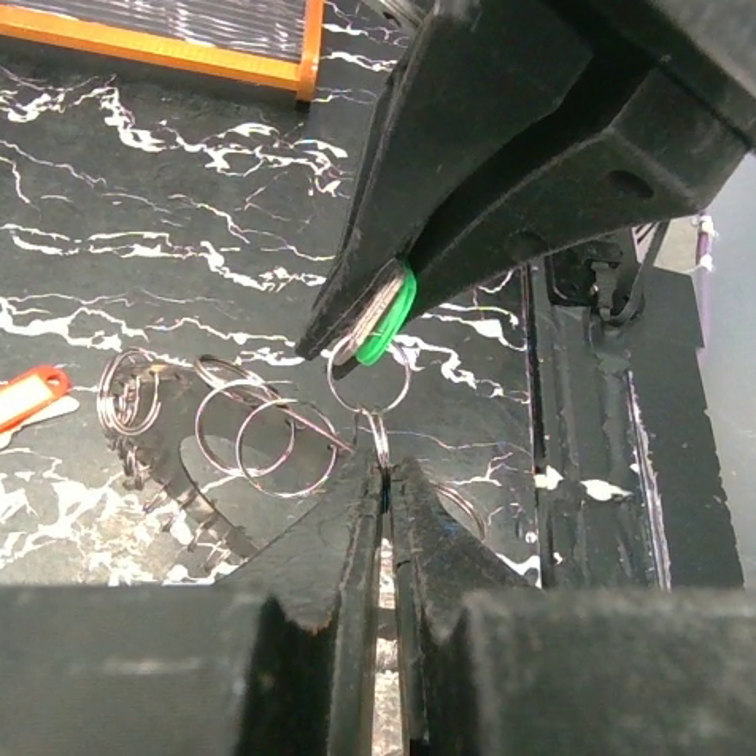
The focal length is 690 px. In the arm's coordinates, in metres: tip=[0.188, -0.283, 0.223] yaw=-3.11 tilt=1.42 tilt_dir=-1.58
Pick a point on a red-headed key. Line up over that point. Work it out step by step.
Red-headed key: pixel (18, 399)
Spot straight below the gripper: (283, 636)
Error right in the image: about -0.141 m
Error up in the image: about 0.105 m
Image right, in the arm's axes = (cos(yaw), sin(yaw)) = (cos(-3.11), sin(-3.11)) = (-1.000, -0.032)
Image up, in the arm's axes = (-sin(yaw), cos(yaw)) = (0.032, -1.000)
Move = error right * image right + error up * image up = -0.141 * (-1.000, -0.032) + 0.105 * (0.032, -1.000) = (0.144, -0.100) m
Target = tip + move = (0.188, -0.283) + (0.144, -0.100) = (0.332, -0.383) m
Distance to move = sqrt(0.144^2 + (-0.100)^2) = 0.175 m
Lined up before the move (within 0.02 m)? 0.175 >= 0.02, so no
